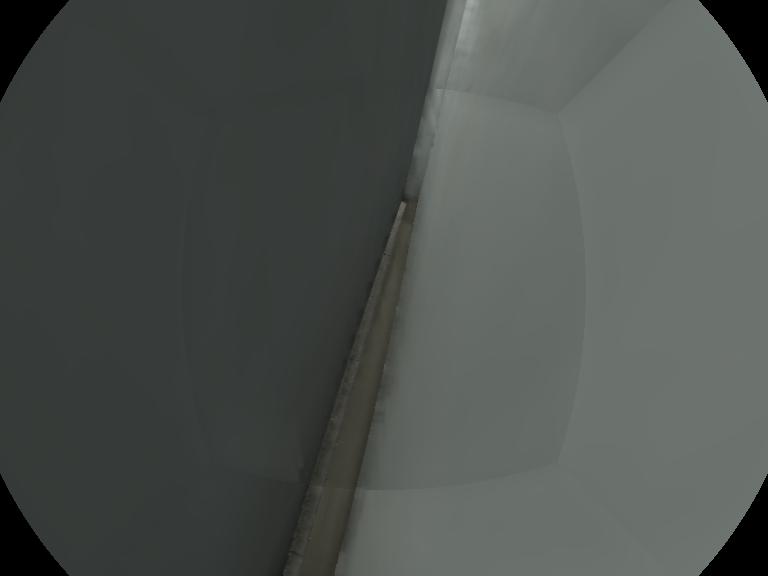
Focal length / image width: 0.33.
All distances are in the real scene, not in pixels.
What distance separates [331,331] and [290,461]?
0.270m

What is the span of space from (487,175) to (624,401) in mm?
196

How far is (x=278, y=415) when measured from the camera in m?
0.271

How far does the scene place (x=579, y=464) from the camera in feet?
0.129

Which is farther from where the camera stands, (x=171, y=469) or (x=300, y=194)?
(x=300, y=194)

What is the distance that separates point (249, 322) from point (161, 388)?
0.090 meters

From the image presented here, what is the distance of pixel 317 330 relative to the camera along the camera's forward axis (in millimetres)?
390

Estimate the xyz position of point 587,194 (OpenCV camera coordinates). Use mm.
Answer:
(67, -31, 62)

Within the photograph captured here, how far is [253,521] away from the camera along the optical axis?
0.201m

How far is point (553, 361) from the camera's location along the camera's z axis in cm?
6.7

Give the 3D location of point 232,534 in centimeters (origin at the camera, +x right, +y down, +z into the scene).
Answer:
(-15.8, 25.8, 14.4)

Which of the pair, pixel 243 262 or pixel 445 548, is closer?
pixel 445 548

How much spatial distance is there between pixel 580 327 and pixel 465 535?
0.094m

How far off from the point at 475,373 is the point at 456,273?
0.120 meters

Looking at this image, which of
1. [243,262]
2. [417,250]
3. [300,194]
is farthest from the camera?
[417,250]

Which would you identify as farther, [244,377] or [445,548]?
[244,377]

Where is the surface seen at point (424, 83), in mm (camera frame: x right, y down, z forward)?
(247, -1249, 1210)

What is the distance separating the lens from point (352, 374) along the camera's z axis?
0.995m

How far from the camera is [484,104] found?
9.09 inches

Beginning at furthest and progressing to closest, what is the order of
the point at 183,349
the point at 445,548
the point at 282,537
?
the point at 282,537, the point at 183,349, the point at 445,548

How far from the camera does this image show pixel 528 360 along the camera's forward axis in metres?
0.082

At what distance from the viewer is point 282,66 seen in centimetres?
10.5

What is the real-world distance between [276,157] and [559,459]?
0.204 metres
